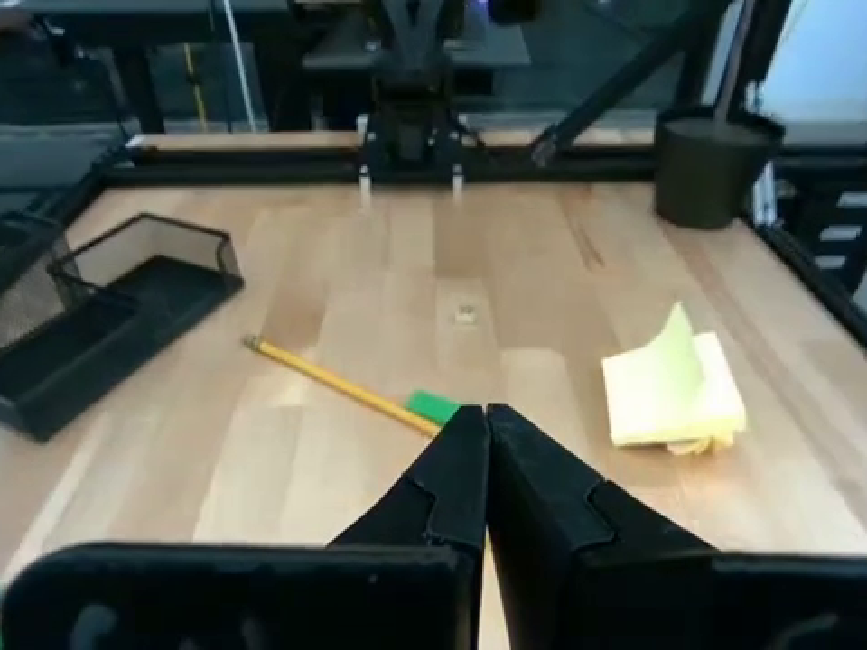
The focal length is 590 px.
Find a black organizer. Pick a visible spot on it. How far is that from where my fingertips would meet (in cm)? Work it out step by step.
Where the fingertips would meet: pixel (484, 433), depth ≈ 11.0 cm
Black organizer: pixel (29, 318), depth ≈ 42.2 cm
Ahead = object depth - fingertip depth = 42.2 - 11.0 = 31.2 cm
Right of the fingertips ≈ -30.2 cm
Down from the fingertips ≈ -2.8 cm
Total distance = √(ahead² + right² + down²) = √(31.2² + (-30.2)² + (-2.8)²) = 43.5 cm
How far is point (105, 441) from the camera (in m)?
0.38
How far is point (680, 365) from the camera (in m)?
0.37
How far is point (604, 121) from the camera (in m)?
0.77
